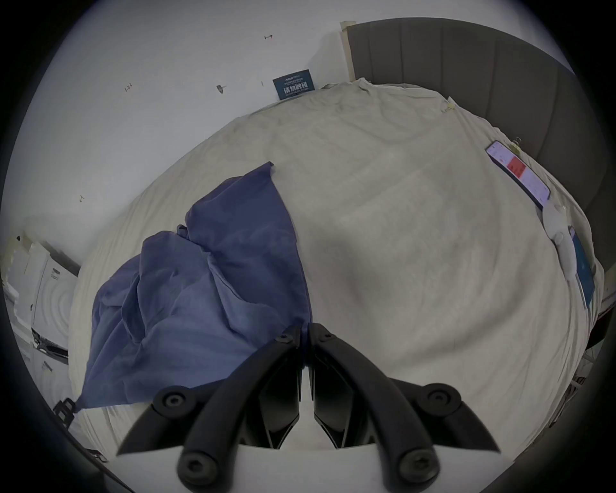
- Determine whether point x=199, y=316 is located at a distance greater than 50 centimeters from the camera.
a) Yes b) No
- b
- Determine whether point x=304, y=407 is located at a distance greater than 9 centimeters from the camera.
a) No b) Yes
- b
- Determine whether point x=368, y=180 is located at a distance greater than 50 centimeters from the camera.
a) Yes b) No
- b
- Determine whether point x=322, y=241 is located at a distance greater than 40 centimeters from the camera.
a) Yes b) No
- b
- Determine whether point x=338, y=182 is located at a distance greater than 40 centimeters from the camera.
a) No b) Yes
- a
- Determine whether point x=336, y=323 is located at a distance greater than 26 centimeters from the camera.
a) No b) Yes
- a
